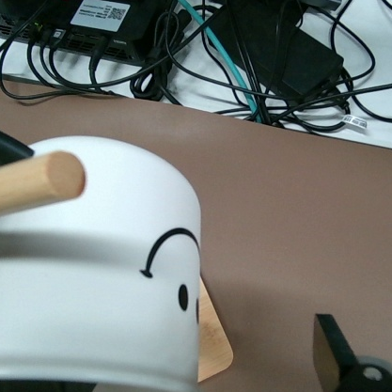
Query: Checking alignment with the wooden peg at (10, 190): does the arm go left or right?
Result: Left.
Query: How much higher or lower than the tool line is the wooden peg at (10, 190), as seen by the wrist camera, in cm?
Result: 7.2 centimeters up.
